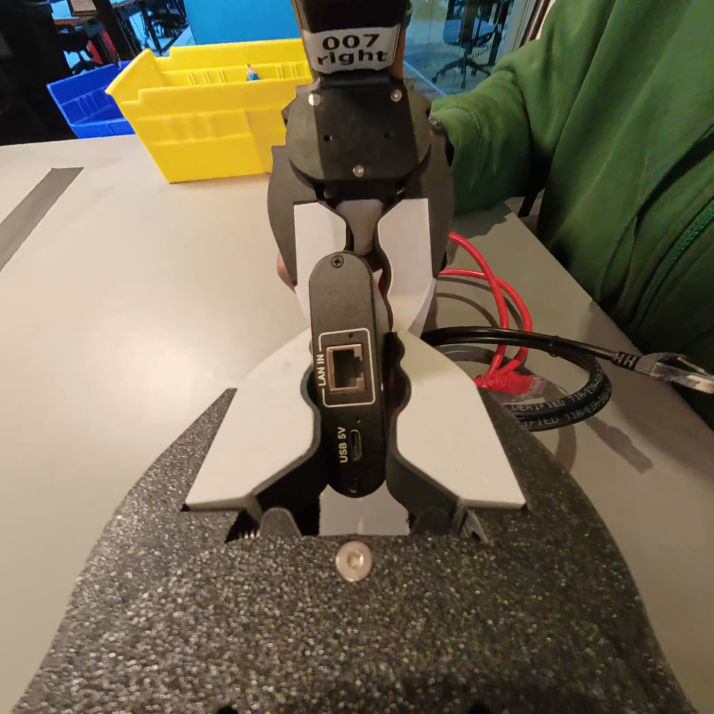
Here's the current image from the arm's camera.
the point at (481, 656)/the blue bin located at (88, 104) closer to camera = The point at (481, 656).
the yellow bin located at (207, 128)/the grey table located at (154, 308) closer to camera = The grey table.
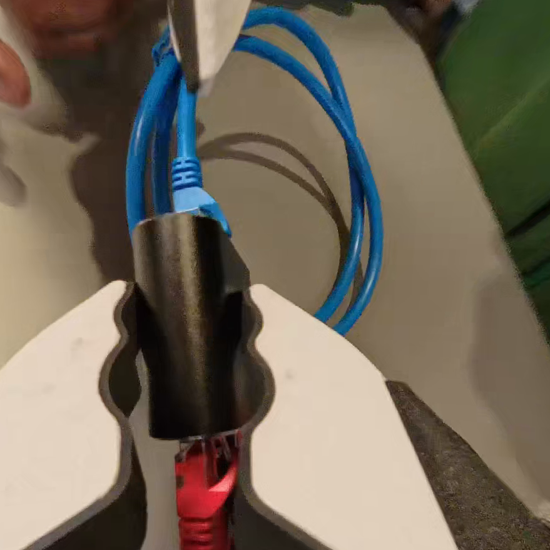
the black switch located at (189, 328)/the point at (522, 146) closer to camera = The black switch located at (189, 328).
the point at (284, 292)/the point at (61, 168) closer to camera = The point at (61, 168).
